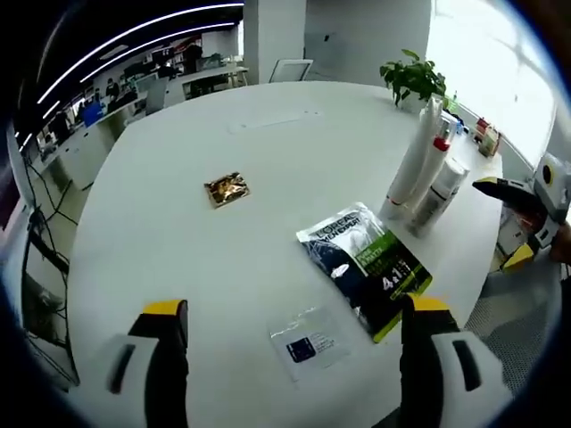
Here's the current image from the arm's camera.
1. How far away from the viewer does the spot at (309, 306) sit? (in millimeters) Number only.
178
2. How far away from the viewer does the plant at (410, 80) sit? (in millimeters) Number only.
556
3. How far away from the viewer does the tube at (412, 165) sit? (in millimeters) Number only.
182
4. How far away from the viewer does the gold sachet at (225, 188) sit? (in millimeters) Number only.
289
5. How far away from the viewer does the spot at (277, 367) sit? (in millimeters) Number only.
135
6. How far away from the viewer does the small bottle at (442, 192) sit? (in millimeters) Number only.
169
